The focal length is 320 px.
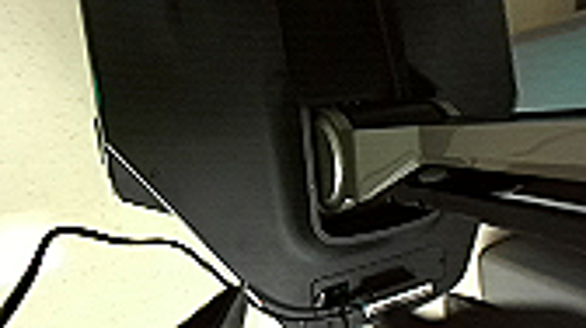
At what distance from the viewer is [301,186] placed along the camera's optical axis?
1.278 ft

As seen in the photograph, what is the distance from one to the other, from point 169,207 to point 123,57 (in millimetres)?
182

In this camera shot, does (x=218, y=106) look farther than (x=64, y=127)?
No

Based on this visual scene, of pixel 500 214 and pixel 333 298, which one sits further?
pixel 333 298

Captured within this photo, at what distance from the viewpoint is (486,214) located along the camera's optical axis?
0.224 m

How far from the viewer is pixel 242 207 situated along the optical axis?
1.276 ft

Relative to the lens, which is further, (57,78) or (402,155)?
(57,78)

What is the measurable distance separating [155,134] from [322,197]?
212 millimetres

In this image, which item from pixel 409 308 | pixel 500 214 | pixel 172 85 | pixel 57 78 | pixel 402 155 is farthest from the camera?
pixel 57 78

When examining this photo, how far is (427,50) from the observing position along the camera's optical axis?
19.38 inches

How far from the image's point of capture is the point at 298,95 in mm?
388

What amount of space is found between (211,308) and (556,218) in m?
0.202

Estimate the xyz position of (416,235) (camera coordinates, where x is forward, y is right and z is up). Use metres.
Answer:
(0.470, 0.183, -0.106)

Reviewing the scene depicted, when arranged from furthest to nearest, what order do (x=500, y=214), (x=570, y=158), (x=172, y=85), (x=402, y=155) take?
1. (x=172, y=85)
2. (x=402, y=155)
3. (x=500, y=214)
4. (x=570, y=158)

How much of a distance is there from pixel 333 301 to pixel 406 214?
16.0 cm

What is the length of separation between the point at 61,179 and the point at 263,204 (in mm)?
471

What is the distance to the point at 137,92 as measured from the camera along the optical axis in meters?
0.370

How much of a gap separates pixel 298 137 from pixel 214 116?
0.105 metres

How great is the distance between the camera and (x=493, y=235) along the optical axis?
1047mm

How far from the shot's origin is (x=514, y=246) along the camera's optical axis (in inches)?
39.99

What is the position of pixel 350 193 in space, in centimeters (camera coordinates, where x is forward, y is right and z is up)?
(33.5, 6.1, -3.1)

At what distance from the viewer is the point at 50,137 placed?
604 mm

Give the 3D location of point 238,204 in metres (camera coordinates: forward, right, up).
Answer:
(0.388, -0.066, -0.049)
